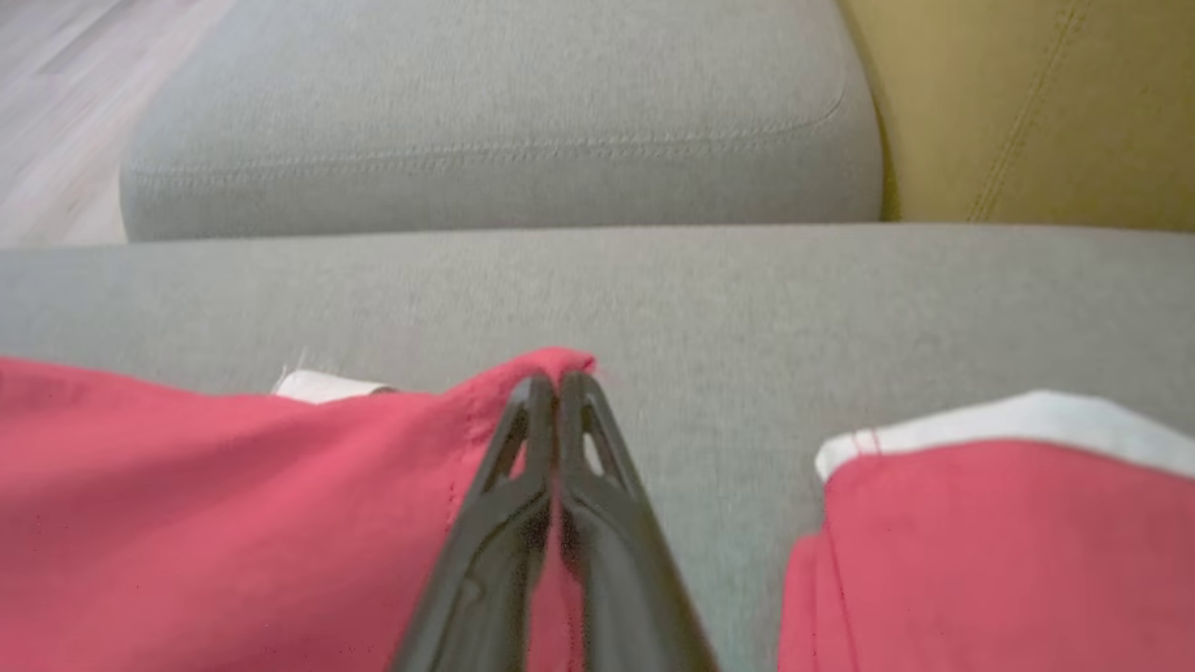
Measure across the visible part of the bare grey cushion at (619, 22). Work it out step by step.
Real size ≈ 49.4 cm
Edge pixels: (212, 33), (839, 17)
Size in the image = √((839 - 212)² + (33 - 17)²) = 627 px
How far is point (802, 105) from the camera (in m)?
0.39
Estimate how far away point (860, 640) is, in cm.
13.1
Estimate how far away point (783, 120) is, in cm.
38.4
